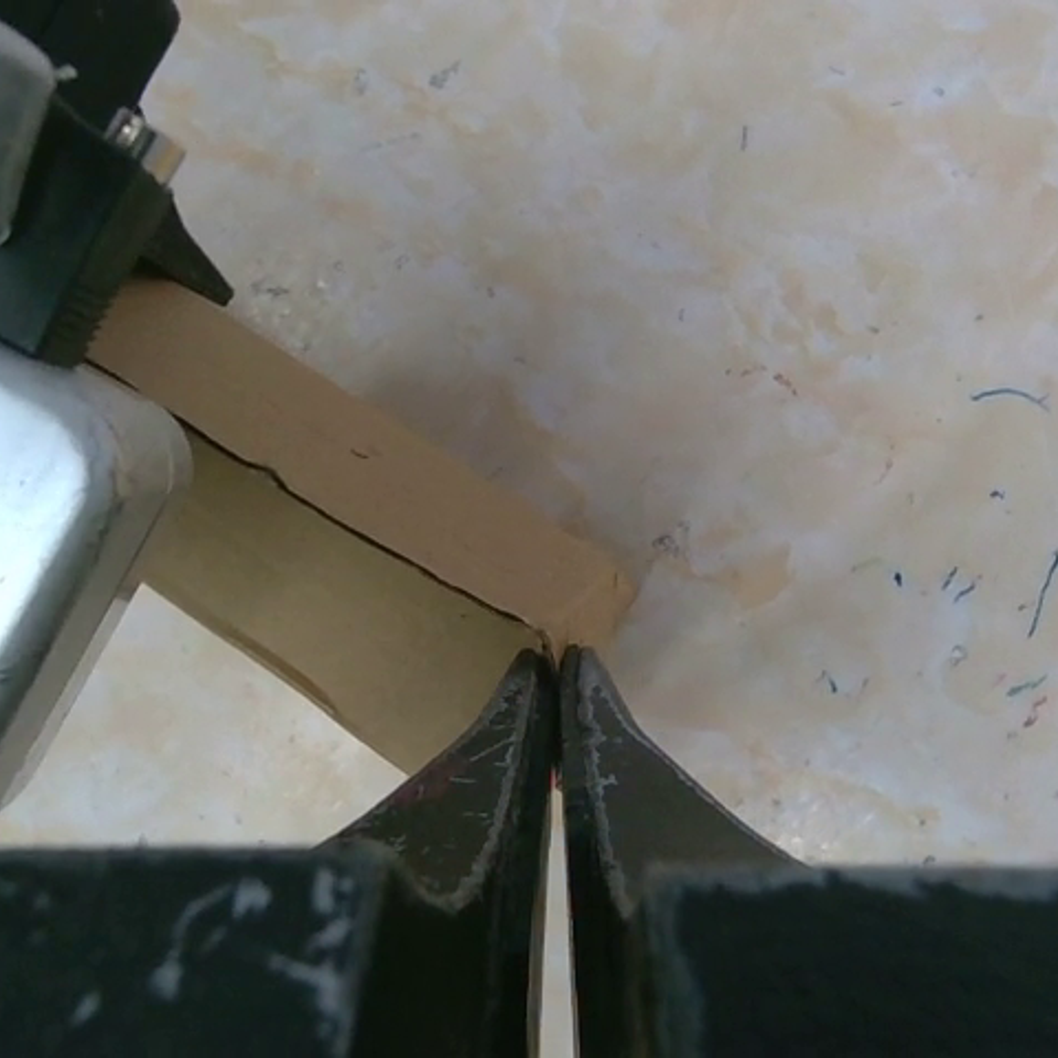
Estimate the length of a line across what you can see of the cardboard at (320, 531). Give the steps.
True span ≈ 5.3 cm
Edge pixels: (243, 648), (394, 421)
Span in the image = √((394 − 243)² + (648 − 421)²) = 273 px
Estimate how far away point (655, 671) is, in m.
0.27
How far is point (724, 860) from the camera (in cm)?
7.4
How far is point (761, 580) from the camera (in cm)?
26.5
